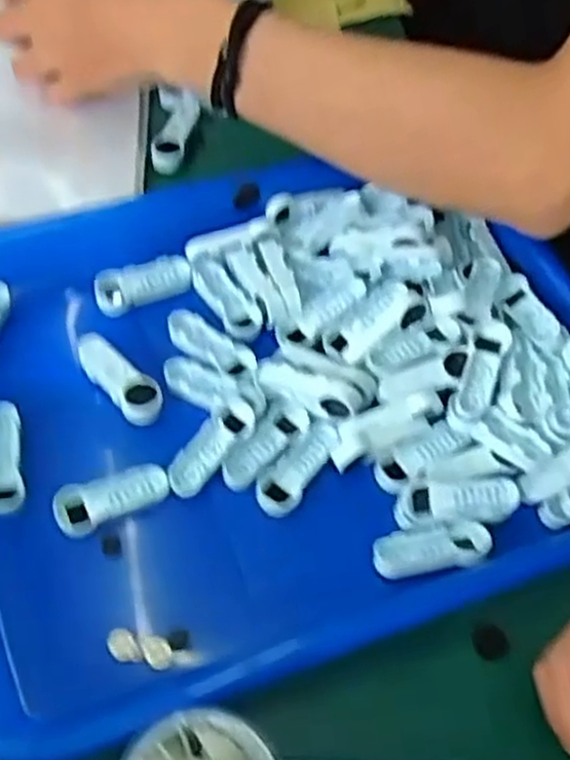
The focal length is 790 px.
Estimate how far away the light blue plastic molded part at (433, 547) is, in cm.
34.7
